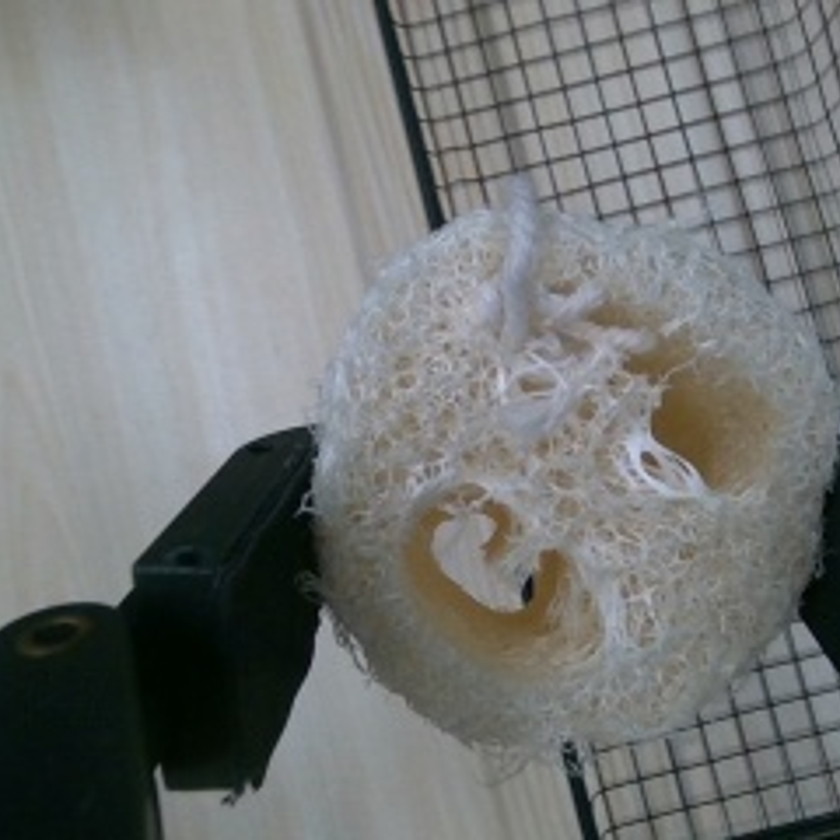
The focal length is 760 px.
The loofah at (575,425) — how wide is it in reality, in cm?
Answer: 4.9 cm
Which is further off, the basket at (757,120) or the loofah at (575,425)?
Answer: the basket
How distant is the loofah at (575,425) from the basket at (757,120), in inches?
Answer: 10.1 in
